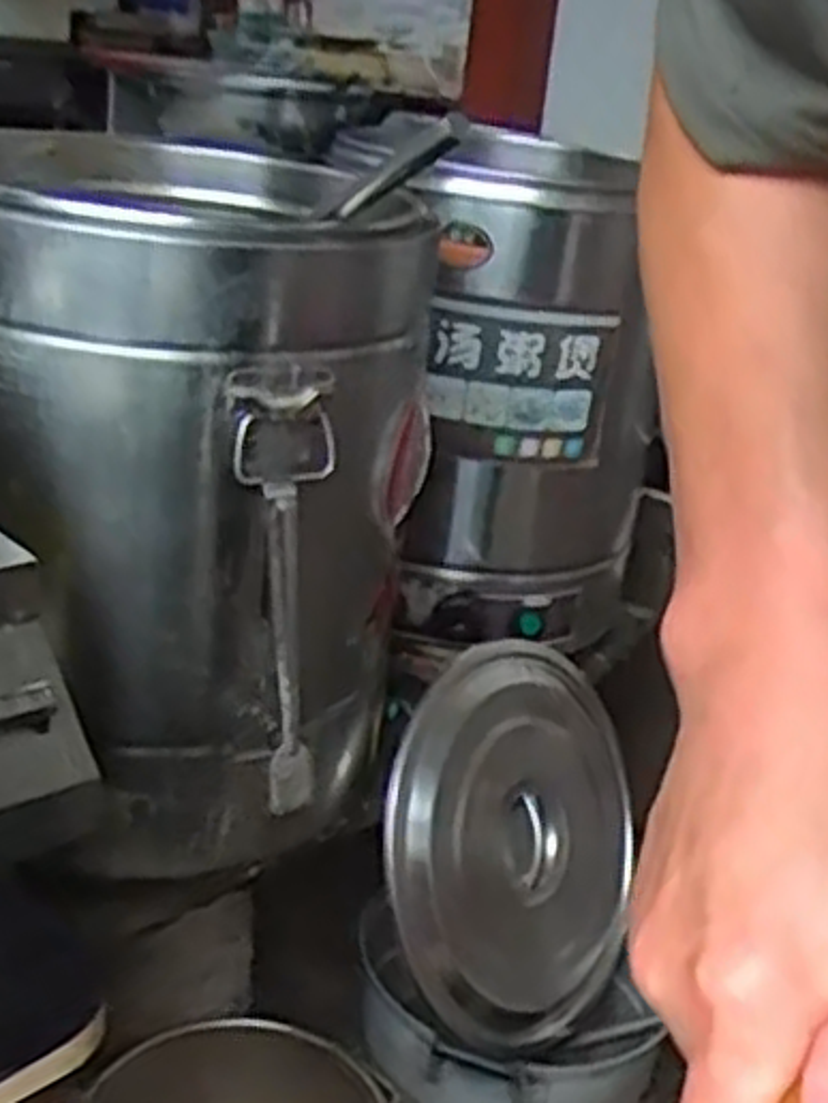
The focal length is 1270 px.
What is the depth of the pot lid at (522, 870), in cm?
136.4
